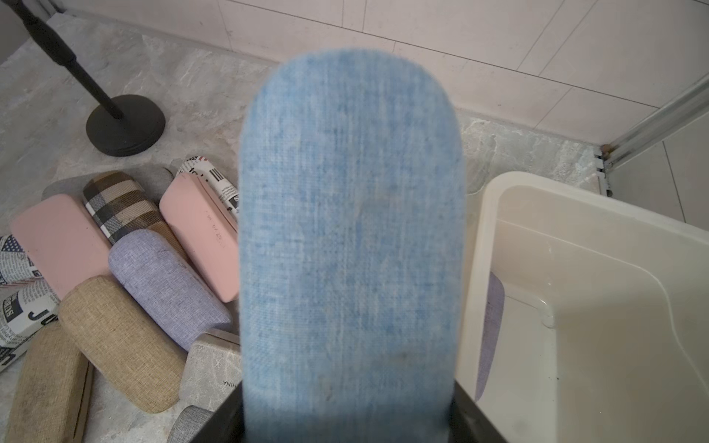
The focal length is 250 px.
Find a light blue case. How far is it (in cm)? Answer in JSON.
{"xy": [350, 238], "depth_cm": 6.1}
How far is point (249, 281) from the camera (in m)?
0.064
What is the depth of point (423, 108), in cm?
6.1
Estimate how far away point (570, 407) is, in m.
0.305
